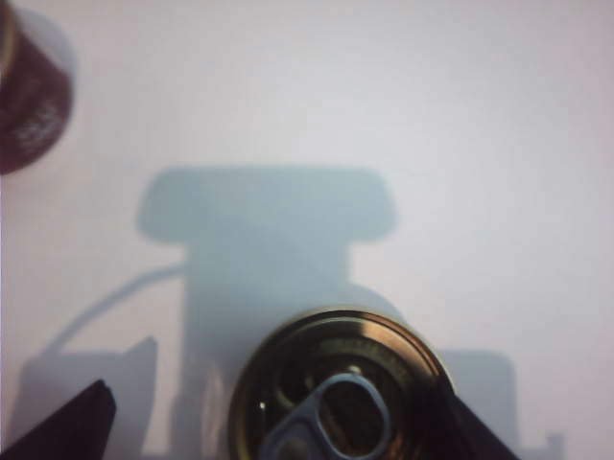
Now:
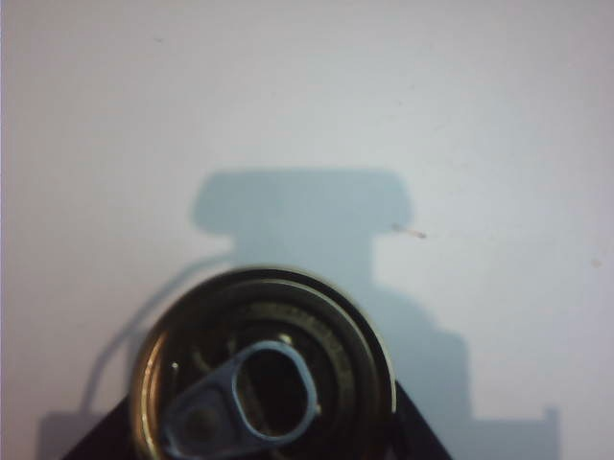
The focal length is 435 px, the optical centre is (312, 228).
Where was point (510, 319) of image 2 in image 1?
[219, 17]
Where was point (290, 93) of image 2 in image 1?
out of view
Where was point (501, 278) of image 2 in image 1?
out of view
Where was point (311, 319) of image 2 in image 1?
moved
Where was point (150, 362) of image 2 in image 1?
moved
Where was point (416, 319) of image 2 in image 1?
[120, 31]
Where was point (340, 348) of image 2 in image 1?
moved
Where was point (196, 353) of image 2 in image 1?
on the gripper
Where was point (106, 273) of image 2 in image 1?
out of view
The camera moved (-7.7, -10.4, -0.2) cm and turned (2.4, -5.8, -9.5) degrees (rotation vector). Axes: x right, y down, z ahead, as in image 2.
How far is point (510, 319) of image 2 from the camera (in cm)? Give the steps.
Same point in image 1: (219, 17)
Lens distortion: small
Without the rotation = (219, 17) rotated by (-2.4, 5.8, 9.5) degrees = (299, 33)
Parallax in y = 33 − 319 = -286 px
Pixels from centre = 33 − 228 = -195 px
Depth = (focal length × move down − pixels from centre × move ahead) ÷ parallax = (435 × (-10.4) − (-195) × (-0.2)) ÷ (-286) = (-4524 − 39) ÷ (-286) = -4563 ÷ (-286) = 16.0 cm
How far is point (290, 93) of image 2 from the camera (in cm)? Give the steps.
Same point in image 1: out of view, so can't triangulate
Estimated depth ≈ 18.2 cm
